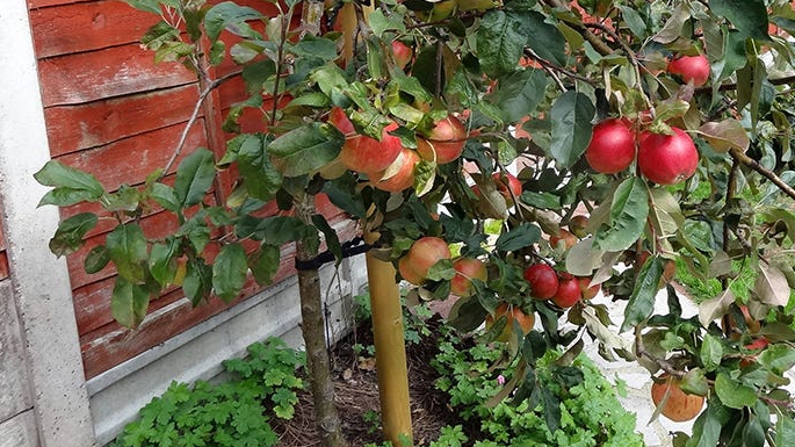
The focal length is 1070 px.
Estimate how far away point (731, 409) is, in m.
1.321
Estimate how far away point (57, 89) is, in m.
1.837
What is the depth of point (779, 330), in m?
1.487
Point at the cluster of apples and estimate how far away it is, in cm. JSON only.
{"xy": [395, 153], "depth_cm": 124.5}
